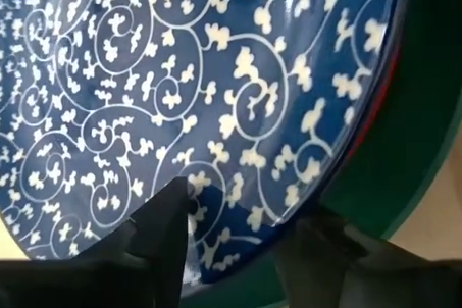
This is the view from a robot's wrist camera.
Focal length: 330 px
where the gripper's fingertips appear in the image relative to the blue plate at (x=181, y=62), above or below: below
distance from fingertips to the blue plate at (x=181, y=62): 5 cm
